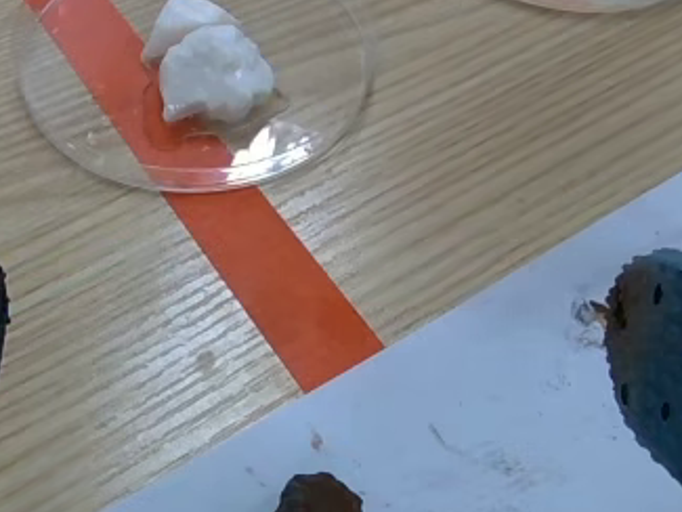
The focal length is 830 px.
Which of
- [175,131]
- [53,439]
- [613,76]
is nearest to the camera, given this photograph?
[53,439]

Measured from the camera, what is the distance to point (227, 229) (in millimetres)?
185

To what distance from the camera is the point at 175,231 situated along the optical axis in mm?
183

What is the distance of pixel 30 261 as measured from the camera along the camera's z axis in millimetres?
174

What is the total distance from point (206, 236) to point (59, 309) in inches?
1.43

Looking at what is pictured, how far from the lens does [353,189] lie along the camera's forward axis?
0.195 m

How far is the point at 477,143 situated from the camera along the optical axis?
208 mm

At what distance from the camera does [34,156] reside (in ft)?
0.626

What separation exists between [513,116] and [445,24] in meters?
0.036

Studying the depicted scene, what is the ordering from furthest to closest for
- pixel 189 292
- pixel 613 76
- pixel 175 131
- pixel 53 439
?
pixel 613 76 > pixel 175 131 > pixel 189 292 > pixel 53 439

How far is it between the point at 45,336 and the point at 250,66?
81 millimetres

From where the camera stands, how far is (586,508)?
0.516ft

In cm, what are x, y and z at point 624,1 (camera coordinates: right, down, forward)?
(7.7, -7.1, 24.2)

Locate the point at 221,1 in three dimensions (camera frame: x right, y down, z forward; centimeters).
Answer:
(-3.3, -7.0, 22.8)

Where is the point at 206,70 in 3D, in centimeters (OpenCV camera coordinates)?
(-3.2, -4.4, 19.4)

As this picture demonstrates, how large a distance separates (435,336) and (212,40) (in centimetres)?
8.7

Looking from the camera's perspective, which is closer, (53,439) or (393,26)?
(53,439)

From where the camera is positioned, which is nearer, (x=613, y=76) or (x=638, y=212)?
(x=638, y=212)

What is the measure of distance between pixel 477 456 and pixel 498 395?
14 millimetres

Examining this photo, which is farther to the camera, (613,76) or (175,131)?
(613,76)

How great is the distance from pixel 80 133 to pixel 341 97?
6.6 cm

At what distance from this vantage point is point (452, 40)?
22.8 centimetres

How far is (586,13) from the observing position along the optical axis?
0.240m
